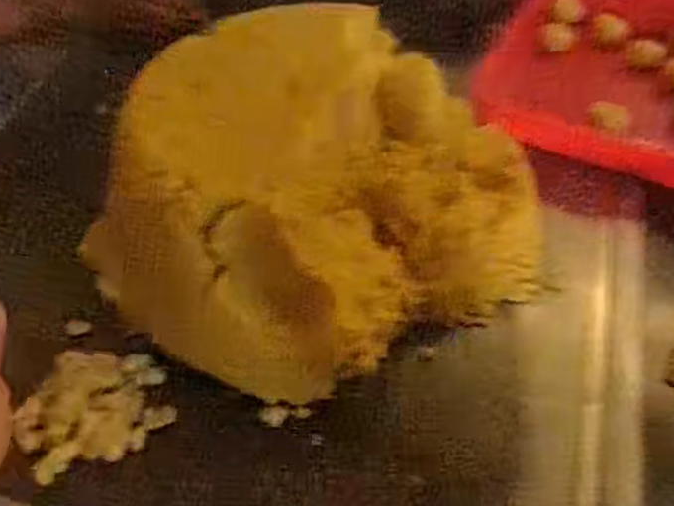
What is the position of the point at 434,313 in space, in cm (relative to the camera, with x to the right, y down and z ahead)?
(7.6, 4.8, 54.9)

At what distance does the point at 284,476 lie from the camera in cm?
47.9

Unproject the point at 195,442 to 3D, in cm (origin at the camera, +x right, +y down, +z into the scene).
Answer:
(-10.1, 13.5, 48.5)

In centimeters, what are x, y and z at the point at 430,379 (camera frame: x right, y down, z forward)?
(6.9, 9.4, 51.8)

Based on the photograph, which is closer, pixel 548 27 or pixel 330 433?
pixel 330 433

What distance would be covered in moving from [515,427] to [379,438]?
0.097m

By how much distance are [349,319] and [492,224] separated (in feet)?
0.498

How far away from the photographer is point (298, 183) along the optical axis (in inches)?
19.23

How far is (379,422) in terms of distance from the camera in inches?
19.18

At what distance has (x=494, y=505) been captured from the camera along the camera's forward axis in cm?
45.5

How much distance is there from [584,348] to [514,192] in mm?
131

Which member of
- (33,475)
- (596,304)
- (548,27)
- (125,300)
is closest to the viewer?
(33,475)

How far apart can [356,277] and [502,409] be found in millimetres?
142

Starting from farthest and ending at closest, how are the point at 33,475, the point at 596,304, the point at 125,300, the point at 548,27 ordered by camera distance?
the point at 548,27
the point at 596,304
the point at 125,300
the point at 33,475

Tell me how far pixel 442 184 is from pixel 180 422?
272 mm

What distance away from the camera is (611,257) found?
59.7 centimetres

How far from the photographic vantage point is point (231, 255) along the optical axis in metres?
0.469

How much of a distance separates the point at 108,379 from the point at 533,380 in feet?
1.025

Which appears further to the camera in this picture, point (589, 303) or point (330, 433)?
point (589, 303)

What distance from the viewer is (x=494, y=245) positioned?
0.555 meters

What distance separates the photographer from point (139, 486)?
467mm

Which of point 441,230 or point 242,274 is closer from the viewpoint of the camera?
point 242,274

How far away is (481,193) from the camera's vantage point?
1.827 feet
